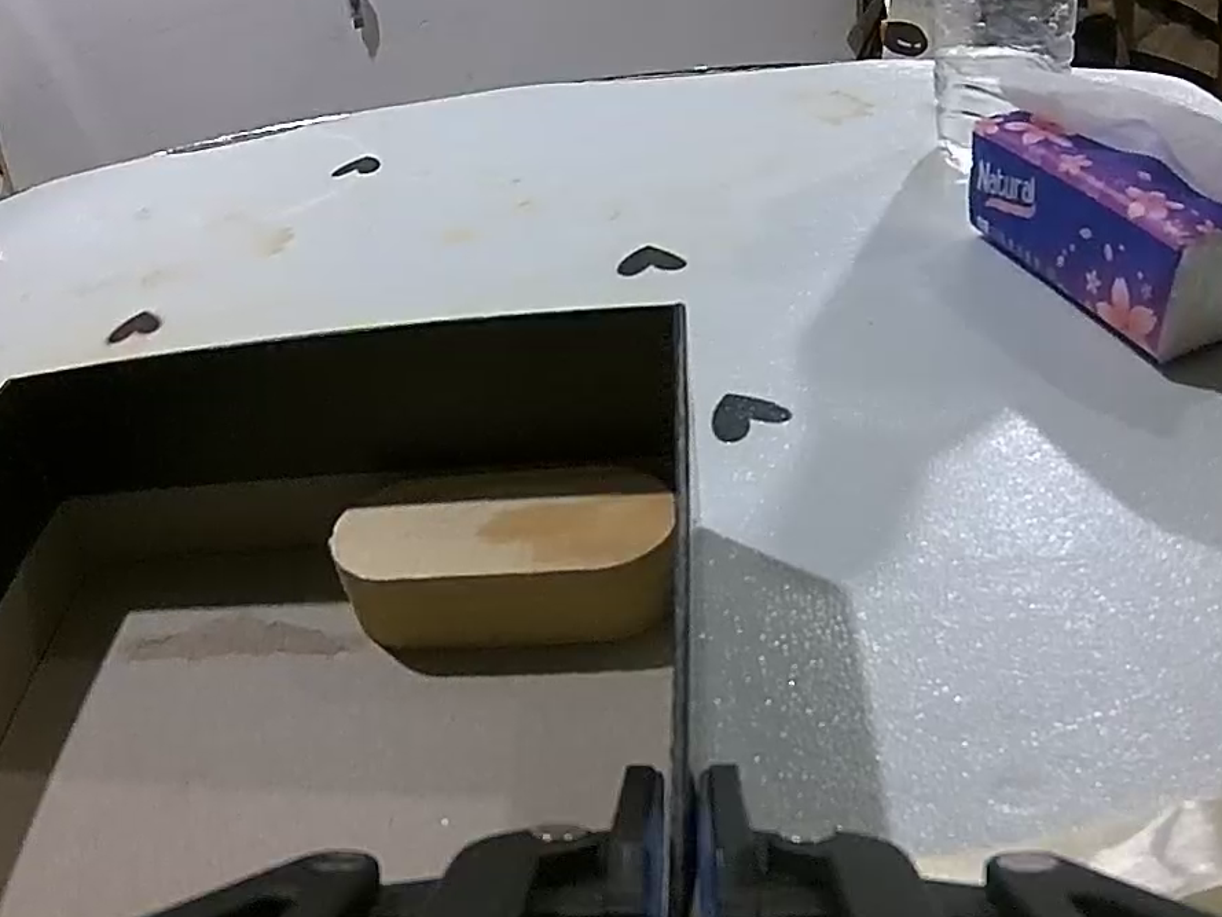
<question>Can I get the width of the wooden block @ (546, 557)? Roughly is fine. Don't use digits.</question>
<answer>forty-four millimetres</answer>
<question>Give me the direct distance from the tissue box @ (1181, 272) to the wooden block @ (546, 557). Roughly is fine. Don't use digits.</question>
<answer>two hundred seventeen millimetres</answer>
<question>In the real world, how long is the wooden block @ (546, 557)? Roughly is fine. Don't use digits.</question>
<answer>seventy-nine millimetres</answer>
<question>Which of the wooden block @ (546, 557) or the tissue box is the shorter distance from the camera?</question>
<answer>the wooden block</answer>
